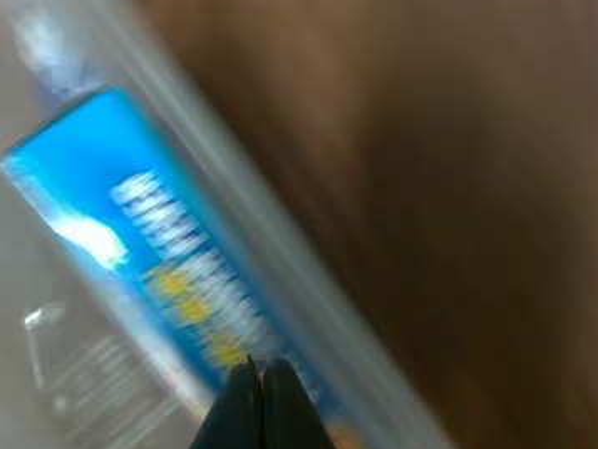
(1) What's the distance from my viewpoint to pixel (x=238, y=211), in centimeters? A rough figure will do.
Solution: About 22cm.
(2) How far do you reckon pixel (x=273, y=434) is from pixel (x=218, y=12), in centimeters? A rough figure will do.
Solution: About 19cm.
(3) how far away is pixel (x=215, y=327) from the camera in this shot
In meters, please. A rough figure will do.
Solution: About 0.11m.
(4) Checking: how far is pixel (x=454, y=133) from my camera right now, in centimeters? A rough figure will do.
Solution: About 25cm.
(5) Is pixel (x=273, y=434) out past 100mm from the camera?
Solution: No.
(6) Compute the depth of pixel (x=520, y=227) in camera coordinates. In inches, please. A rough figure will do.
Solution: About 10in.
